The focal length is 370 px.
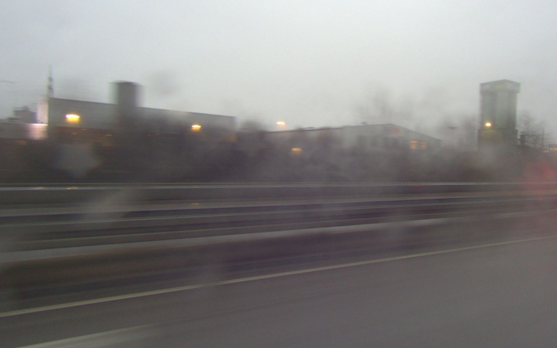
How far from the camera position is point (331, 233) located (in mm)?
7271

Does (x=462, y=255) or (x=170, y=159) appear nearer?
(x=462, y=255)

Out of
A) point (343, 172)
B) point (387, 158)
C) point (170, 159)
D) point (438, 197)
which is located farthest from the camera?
point (387, 158)

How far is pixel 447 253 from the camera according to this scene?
611cm

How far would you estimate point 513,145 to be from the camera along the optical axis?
135 feet

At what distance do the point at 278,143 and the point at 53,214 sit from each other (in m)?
17.8

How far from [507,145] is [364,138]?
23496 millimetres

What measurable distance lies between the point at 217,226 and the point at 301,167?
687 inches

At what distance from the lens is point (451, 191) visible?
876 centimetres

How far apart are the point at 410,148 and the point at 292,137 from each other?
1259cm

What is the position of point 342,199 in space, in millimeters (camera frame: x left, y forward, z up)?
(-1294, 7437, -493)

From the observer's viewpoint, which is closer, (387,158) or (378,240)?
(378,240)

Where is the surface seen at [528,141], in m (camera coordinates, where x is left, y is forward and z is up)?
(-29.17, 41.18, 3.68)

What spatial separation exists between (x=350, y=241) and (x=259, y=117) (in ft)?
57.1

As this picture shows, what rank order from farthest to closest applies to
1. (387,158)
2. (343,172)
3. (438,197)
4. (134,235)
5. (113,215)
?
1. (387,158)
2. (343,172)
3. (438,197)
4. (113,215)
5. (134,235)

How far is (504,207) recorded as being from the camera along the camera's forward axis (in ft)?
30.0

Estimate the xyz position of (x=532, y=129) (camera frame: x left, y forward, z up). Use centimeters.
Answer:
(-2935, 4081, 490)

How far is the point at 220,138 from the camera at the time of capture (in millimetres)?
22052

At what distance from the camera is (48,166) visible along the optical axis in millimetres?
17401

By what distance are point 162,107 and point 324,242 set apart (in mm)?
65961

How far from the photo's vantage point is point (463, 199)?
8935mm

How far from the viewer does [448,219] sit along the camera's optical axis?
896 cm
